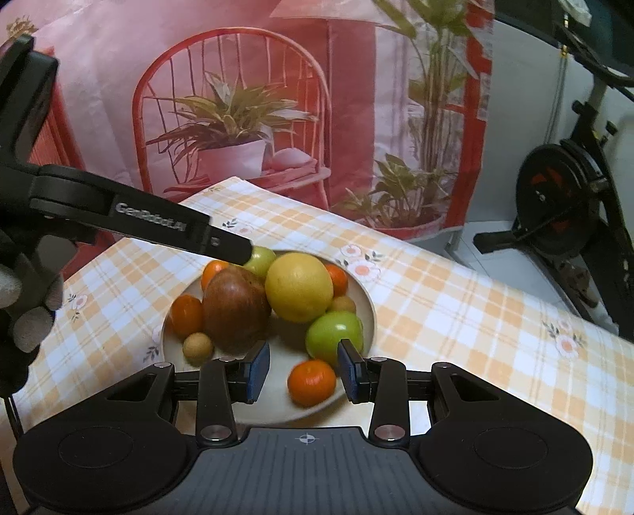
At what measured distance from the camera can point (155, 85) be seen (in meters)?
0.42

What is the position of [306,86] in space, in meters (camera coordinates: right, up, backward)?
(0.007, 0.390, -0.515)

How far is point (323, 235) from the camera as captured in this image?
0.40 m

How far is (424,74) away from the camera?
543mm

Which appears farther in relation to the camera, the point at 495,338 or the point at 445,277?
the point at 445,277

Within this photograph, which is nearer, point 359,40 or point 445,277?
point 445,277

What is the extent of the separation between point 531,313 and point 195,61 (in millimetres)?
664

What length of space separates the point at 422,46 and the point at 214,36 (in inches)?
18.29

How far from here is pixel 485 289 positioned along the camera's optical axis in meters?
0.30

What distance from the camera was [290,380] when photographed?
21.1 centimetres

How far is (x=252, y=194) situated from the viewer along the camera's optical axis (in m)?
0.51

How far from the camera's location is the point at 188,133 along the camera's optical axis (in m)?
0.51

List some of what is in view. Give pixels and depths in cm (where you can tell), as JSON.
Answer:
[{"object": "citrus", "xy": [339, 277]}, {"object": "red-brown apple", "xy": [234, 311], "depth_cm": 23.3}]

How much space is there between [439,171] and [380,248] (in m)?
0.53

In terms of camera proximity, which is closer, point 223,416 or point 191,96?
point 223,416

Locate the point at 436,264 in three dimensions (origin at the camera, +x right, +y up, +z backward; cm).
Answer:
(16.7, 1.5, -34.4)

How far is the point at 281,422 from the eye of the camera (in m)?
0.19

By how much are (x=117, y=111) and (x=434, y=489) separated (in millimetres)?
653
